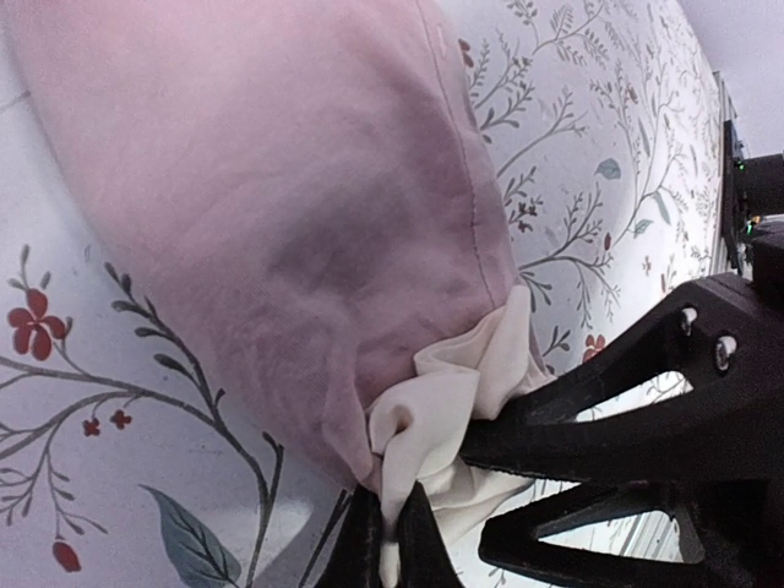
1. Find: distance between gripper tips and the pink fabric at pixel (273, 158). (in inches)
Roughly 3.3 inches.
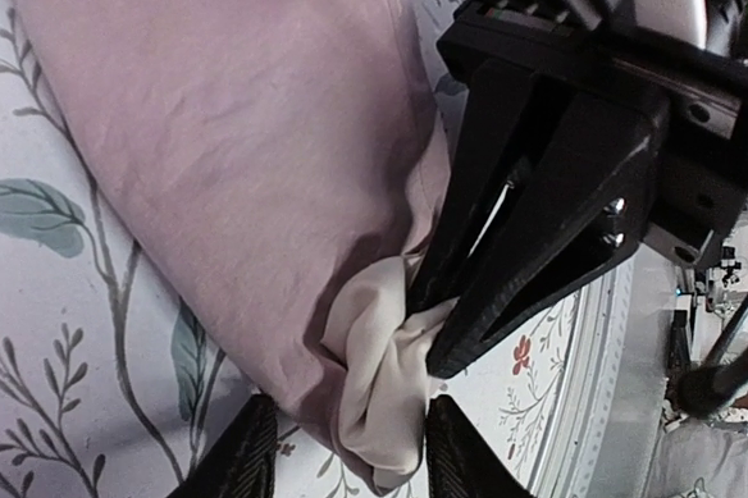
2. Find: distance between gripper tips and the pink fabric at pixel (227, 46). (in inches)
Roughly 3.6 inches.
